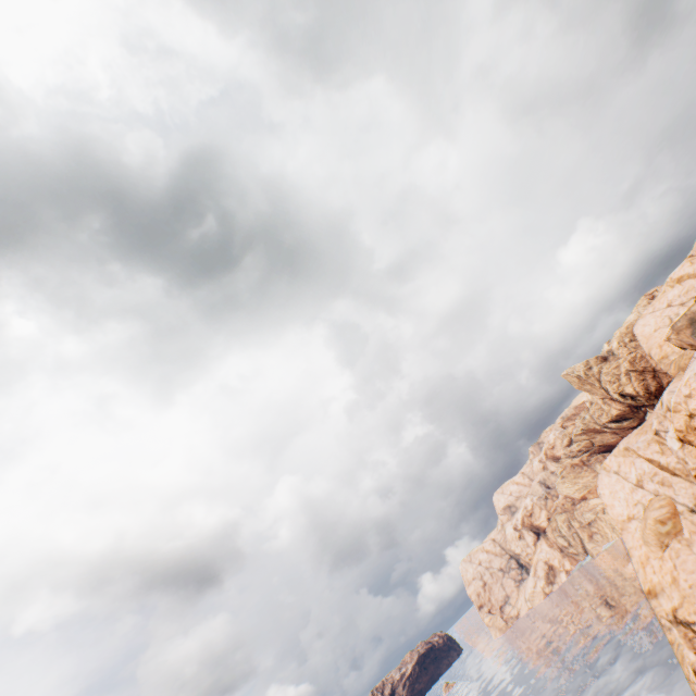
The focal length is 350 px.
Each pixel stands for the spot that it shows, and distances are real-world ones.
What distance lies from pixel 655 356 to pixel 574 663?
62904 millimetres

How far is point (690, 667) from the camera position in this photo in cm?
3234

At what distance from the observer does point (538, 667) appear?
77.6 m

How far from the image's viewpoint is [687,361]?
34031 millimetres

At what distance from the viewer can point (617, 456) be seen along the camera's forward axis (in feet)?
145

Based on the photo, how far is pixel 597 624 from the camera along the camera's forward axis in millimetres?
71438

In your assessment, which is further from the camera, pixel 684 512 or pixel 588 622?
pixel 588 622

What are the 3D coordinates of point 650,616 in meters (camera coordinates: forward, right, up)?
(57.25, 49.83, -44.10)

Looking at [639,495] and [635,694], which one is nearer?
[639,495]

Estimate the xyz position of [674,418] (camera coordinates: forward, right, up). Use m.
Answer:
(25.17, 23.64, -5.07)

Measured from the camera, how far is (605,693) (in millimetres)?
49406

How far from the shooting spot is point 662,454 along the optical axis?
3631cm

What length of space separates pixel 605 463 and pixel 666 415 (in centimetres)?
1390

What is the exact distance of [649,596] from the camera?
128 feet

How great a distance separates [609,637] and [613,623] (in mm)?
4803

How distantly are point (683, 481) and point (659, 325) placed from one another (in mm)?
18870

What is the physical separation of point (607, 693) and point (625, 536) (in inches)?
1041

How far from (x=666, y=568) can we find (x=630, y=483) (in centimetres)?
870

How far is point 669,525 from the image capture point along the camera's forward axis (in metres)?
37.3

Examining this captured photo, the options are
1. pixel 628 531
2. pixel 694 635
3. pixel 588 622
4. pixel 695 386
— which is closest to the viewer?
pixel 695 386

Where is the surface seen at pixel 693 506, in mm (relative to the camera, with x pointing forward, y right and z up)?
(35188, 34913, -15999)

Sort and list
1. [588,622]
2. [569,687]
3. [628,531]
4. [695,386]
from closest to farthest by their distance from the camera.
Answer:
[695,386]
[628,531]
[569,687]
[588,622]

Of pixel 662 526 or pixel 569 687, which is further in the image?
pixel 569 687
